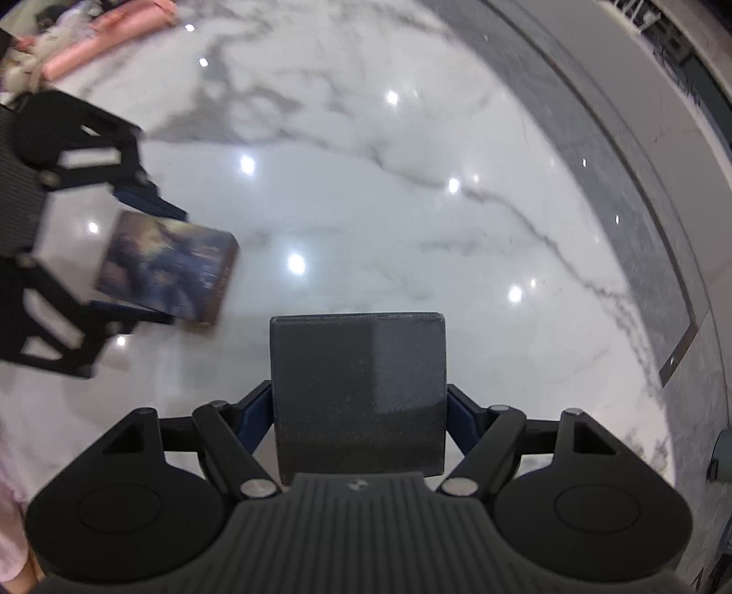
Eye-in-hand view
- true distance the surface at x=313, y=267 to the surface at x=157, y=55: 0.29 meters
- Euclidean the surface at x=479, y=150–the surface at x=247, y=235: 0.20 meters
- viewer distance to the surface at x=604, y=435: 0.07 meters
